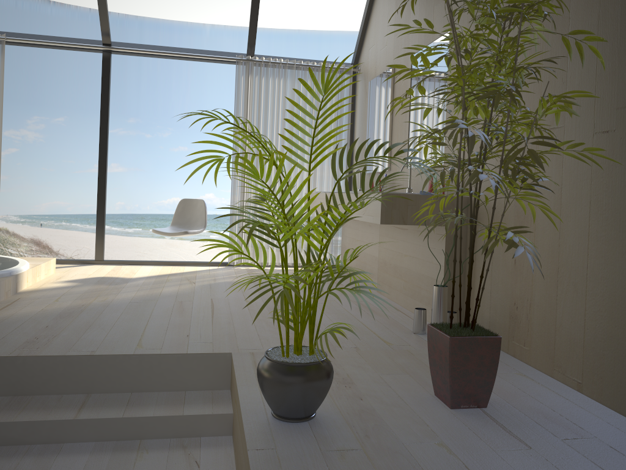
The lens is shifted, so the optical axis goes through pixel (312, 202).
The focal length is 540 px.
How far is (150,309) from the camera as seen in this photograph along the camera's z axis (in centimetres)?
334

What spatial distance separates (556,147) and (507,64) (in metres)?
0.35

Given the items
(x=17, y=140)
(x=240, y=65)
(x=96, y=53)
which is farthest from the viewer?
(x=96, y=53)

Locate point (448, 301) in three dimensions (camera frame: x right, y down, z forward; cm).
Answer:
(78, 57, 314)

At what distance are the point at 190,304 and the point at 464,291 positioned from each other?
1.74 m

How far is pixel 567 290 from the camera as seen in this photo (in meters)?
2.27

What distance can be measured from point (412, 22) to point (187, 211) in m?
2.61

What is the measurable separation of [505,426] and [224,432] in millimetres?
1116

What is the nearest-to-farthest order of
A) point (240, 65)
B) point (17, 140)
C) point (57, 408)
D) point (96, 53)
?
point (57, 408), point (240, 65), point (17, 140), point (96, 53)

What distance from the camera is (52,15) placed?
14.0 meters

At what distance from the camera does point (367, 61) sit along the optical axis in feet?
17.4

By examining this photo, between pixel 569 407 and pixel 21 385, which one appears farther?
pixel 21 385

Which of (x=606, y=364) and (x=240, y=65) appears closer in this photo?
(x=606, y=364)

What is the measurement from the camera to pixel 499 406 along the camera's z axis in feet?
6.51

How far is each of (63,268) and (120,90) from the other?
11.1 m

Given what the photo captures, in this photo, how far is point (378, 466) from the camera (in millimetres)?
1498

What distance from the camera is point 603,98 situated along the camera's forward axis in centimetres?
210

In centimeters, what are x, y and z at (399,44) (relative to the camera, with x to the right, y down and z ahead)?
(70, -129, 441)

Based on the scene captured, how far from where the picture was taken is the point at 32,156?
547 inches

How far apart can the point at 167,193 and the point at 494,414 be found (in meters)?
14.2

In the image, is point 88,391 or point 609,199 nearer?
point 609,199

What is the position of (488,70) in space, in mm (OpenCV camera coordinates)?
(571, -431, 1763)

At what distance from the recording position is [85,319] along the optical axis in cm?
302
